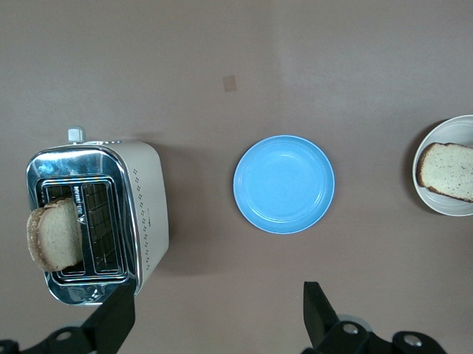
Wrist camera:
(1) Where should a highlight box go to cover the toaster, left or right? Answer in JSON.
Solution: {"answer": "left"}
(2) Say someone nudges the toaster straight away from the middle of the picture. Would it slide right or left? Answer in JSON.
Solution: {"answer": "left"}
